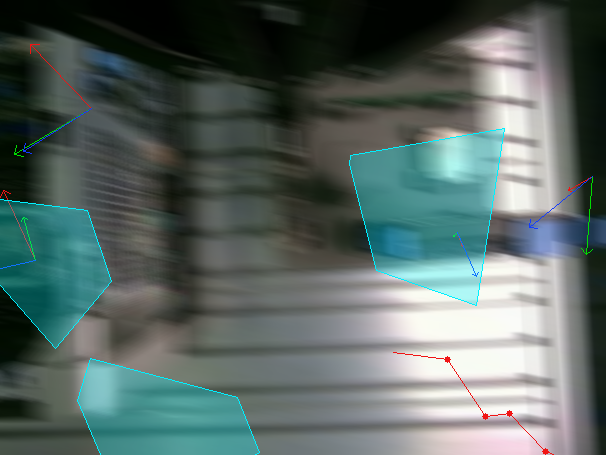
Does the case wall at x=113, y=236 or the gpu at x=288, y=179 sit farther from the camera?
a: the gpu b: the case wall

a

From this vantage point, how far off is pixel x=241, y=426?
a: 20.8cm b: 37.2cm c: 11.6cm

b

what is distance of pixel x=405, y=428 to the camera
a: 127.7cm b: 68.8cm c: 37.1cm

c

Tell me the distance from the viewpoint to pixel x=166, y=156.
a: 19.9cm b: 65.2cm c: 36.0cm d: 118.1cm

c

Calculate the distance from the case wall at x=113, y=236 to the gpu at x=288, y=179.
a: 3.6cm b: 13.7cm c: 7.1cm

b

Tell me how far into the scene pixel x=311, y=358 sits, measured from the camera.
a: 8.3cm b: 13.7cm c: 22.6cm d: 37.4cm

d

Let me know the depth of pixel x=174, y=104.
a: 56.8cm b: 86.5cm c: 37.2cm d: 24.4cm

c

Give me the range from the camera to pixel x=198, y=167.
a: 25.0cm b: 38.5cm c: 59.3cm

b

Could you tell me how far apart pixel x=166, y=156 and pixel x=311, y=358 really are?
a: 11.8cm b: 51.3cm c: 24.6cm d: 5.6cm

c

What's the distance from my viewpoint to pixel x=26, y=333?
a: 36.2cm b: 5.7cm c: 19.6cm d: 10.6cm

a

